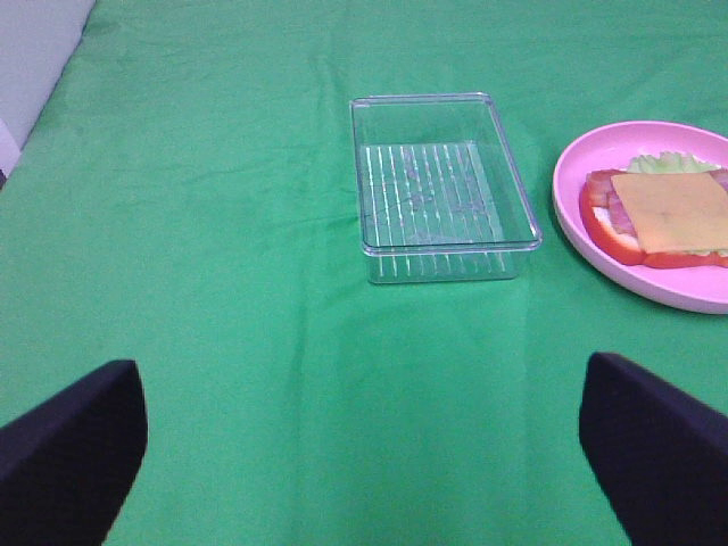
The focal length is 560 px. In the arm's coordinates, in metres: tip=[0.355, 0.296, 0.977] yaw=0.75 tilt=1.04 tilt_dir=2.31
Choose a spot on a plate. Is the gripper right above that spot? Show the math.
Plate: pixel (577, 232)
Going straight down, the gripper lands: below the picture
Offset right in the picture ≈ 0.180 m
Offset up in the picture ≈ 0.237 m
Picture right, in the arm's axes = (cos(yaw), sin(yaw)) = (cos(0.75), sin(0.75)) = (0.732, 0.682)
Picture up, in the arm's axes = (-sin(yaw), cos(yaw)) = (-0.682, 0.732)
Move = offset right × picture right + offset up × picture up = 0.180 × (0.732, 0.682) + 0.237 × (-0.682, 0.732) = (-0.030, 0.296) m
New position = tip + move = (0.355, 0.296) + (-0.030, 0.296) = (0.325, 0.592) m
Length of the move = √((-0.030)² + 0.296²) = 0.298 m
Lined up (within 0.02 m)? 0.298 ≥ 0.02, so no
